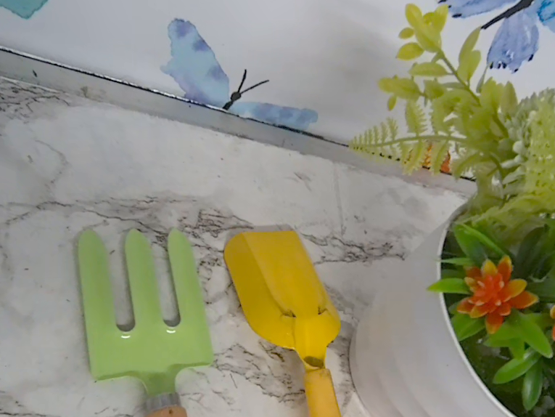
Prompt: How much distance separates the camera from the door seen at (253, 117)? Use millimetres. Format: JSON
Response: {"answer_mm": null}

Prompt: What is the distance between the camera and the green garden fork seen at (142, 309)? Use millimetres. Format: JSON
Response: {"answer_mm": 285}

